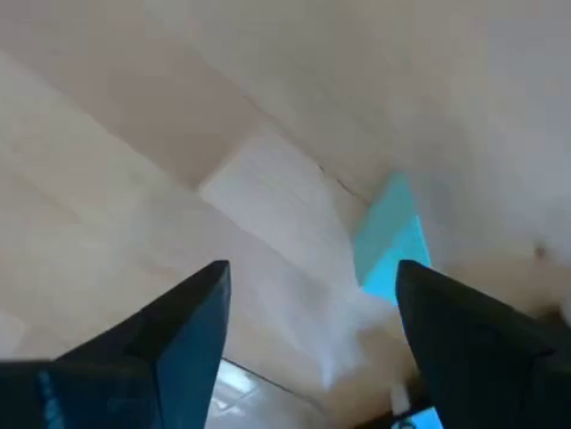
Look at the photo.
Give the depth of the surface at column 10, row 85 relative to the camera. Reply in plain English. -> The surface at column 10, row 85 sits 5.8 inches from the camera.
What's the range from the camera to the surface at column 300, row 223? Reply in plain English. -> The camera depth at the surface at column 300, row 223 is 7.1 inches.
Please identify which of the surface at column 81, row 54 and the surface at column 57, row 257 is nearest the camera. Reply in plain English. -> Looking at the surface at column 81, row 54 and the surface at column 57, row 257, the camera sits closer to the surface at column 81, row 54.
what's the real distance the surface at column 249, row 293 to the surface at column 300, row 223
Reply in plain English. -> The distance from the surface at column 249, row 293 to the surface at column 300, row 223 is 2.1 inches.
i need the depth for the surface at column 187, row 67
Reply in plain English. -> Measured from the camera, the surface at column 187, row 67 is 5.6 inches away.
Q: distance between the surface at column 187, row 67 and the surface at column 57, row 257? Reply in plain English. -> The surface at column 57, row 257 lies at a distance from the surface at column 187, row 67 of about 5.0 inches.
